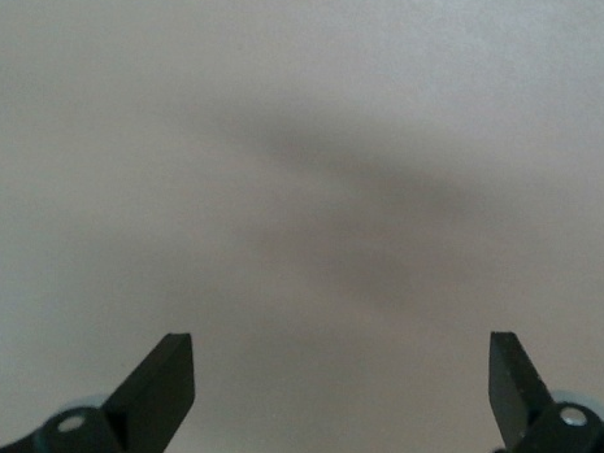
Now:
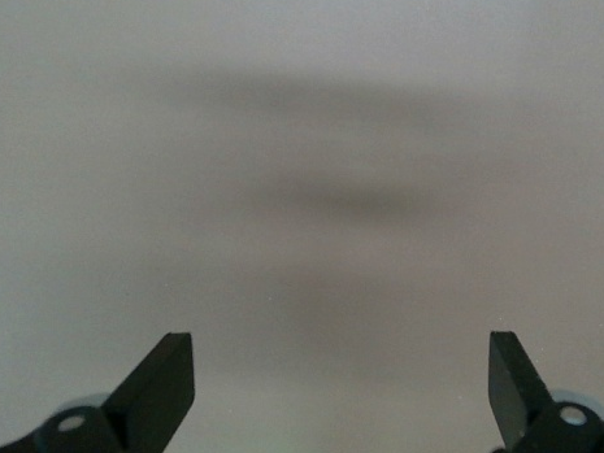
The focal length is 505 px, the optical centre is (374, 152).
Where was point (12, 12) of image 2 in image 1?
[97, 43]
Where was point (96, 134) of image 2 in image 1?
[142, 186]
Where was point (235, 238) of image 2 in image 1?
[255, 337]
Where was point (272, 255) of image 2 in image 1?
[289, 367]
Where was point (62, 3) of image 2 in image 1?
[150, 46]
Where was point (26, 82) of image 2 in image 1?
[88, 115]
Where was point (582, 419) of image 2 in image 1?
on the gripper
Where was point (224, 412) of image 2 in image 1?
out of view
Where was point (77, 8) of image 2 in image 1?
[162, 54]
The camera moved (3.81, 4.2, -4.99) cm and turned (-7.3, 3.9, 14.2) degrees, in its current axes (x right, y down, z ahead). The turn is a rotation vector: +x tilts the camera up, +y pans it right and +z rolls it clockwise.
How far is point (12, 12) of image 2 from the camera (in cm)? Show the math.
Match in image 1: (97, 43)
Lens distortion: small
With the camera's turn undone = (97, 43) rotated by (7.3, -3.9, -14.2) degrees = (14, 50)
Disparity in y = 50 − 12 = 38 px
Pixels from centre = 50 − 152 = -102 px
Depth = (focal length × move down − pixels from centre × move ahead) / disparity = (505 × 4.2 − (-102) × (-4.99)) / 38 = (2121 − 508.98) / 38 = 1612.02 / 38 = 42.4 cm
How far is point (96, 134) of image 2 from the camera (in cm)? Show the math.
Match in image 1: (142, 186)
Lens distortion: small
With the camera's turn undone = (142, 186) rotated by (7.3, -3.9, -14.2) degrees = (109, 184)
Disparity in y = 184 − 134 = 50 px
Pixels from centre = 184 − 152 = 32 px
Depth = (focal length × move down − pixels from centre × move ahead) / disparity = (505 × 4.2 − 32 × (-4.99)) / 50 = (2121 − (-159.68)) / 50 = 2280.68 / 50 = 45.6 cm
